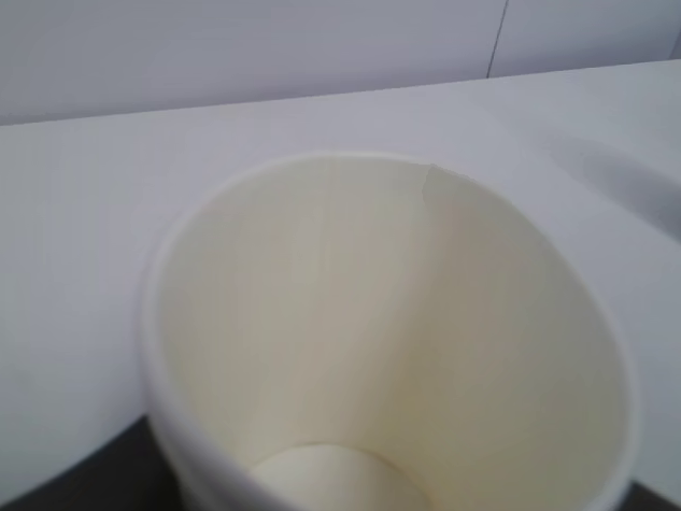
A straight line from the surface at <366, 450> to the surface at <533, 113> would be 30.7cm long.
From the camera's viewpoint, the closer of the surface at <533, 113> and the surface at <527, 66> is the surface at <533, 113>.
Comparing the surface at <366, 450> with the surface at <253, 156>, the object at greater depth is the surface at <253, 156>.
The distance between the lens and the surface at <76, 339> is 16.5cm.
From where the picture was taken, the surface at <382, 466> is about 14.5cm away.
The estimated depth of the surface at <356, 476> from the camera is 14.3cm.
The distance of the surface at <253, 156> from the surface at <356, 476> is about 18.0cm.
